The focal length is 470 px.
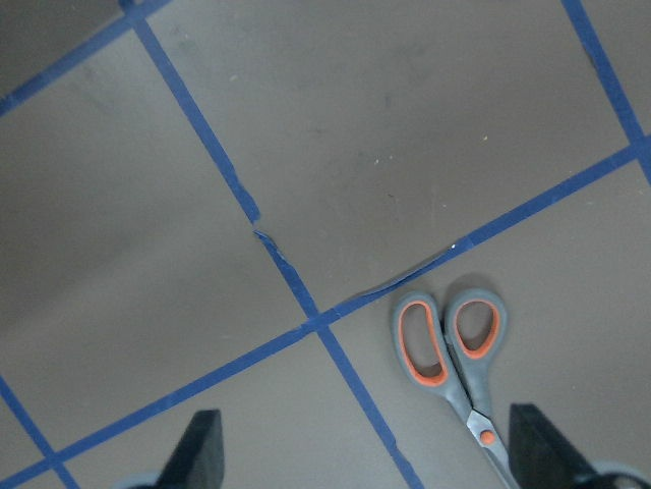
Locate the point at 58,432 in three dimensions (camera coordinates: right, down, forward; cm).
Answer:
(-20.7, 14.3, 36.3)

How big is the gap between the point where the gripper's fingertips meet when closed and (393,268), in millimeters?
171

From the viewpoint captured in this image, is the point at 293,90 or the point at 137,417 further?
the point at 137,417

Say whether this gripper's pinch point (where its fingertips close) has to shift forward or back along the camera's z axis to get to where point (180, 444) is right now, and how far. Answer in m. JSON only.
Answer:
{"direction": "back", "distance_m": 0.036}

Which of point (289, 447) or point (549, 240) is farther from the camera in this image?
point (289, 447)

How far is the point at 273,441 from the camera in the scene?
0.352 metres

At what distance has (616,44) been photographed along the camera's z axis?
0.945 ft

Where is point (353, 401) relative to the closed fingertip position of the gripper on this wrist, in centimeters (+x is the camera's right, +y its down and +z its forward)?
(0.7, 5.5, 18.2)

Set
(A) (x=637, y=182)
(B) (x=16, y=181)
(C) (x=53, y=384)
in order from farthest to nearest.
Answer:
(C) (x=53, y=384), (B) (x=16, y=181), (A) (x=637, y=182)

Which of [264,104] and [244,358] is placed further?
[244,358]

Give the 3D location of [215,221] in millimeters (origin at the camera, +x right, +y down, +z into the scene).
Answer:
(-77, -17, 325)

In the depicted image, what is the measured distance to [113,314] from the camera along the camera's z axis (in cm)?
34.2

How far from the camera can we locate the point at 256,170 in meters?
0.317

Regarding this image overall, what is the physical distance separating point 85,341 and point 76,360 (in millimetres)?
17

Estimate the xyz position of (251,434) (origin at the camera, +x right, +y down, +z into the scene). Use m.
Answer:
(-0.056, 0.140, 0.353)

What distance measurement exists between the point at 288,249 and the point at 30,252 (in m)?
0.187

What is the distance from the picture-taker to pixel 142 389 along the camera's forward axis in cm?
35.2

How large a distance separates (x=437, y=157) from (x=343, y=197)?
0.067 m

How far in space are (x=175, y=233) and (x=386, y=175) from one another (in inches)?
5.91

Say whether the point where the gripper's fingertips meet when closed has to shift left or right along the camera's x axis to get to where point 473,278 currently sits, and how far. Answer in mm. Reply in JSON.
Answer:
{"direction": "right", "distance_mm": 87}

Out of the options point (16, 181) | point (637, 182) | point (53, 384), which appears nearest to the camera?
point (637, 182)

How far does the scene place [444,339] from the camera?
327mm

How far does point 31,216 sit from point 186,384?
163 mm

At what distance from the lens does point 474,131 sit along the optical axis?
303mm

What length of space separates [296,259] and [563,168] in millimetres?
184

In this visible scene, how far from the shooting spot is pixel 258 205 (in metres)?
0.321

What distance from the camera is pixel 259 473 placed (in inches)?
14.09
